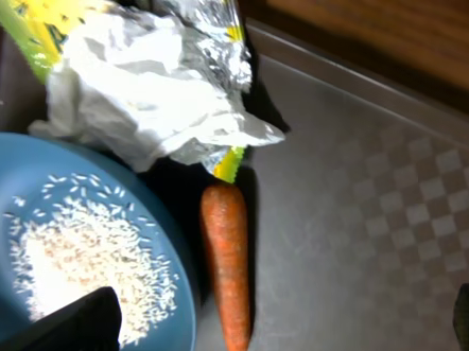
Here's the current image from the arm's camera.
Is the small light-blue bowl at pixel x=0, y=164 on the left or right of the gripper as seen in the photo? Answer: left
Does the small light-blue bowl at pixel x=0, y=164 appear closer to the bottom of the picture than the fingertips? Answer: no
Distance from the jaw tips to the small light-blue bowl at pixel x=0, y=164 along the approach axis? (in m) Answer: 0.124 m
